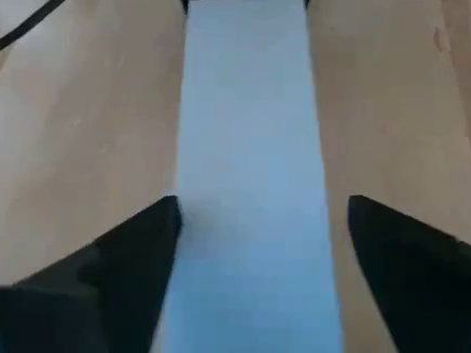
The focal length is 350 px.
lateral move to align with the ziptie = left by 14.4 centimeters
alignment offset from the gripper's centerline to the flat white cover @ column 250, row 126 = left by 0.4 centimeters; up by 2.3 centimeters
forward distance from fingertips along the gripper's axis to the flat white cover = 2.3 centimeters
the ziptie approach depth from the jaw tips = 15.1 centimeters
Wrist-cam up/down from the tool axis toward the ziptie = up
